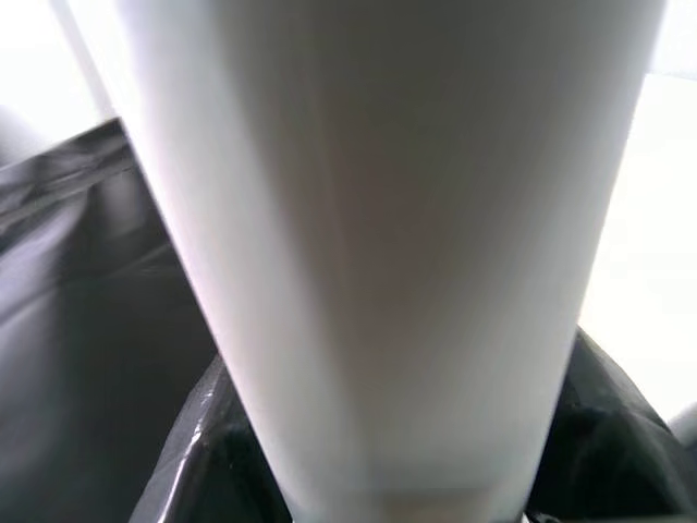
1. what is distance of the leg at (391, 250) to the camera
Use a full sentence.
The camera sees the leg at (391, 250) at a depth of 46 mm.
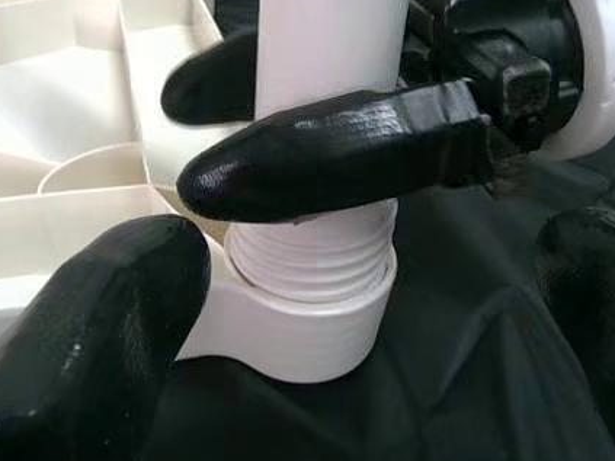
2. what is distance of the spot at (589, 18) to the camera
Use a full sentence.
The camera sees the spot at (589, 18) at a depth of 131 mm.
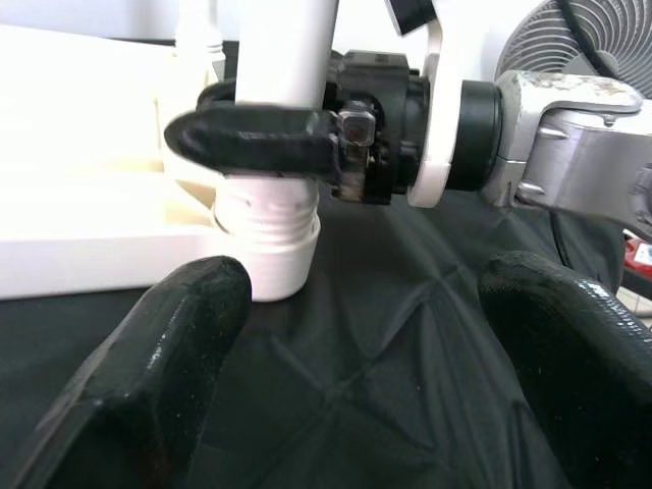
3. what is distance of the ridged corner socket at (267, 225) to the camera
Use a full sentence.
The camera sees the ridged corner socket at (267, 225) at a depth of 173 mm.
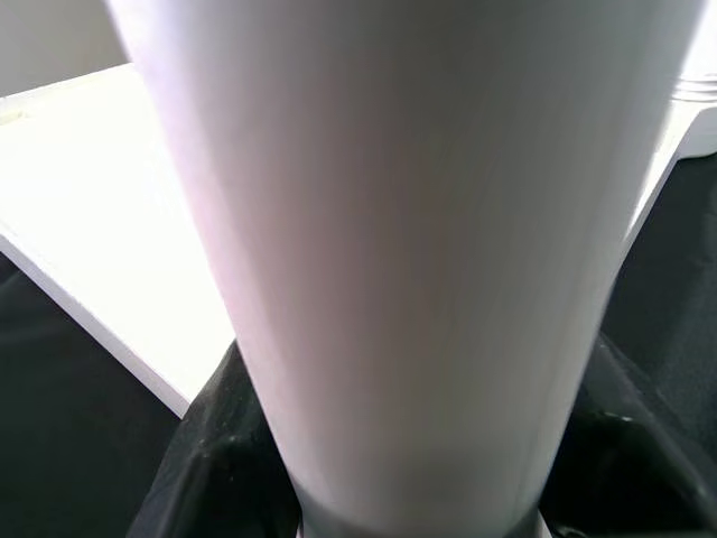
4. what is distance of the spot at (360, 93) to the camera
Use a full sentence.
The camera sees the spot at (360, 93) at a depth of 42 mm.
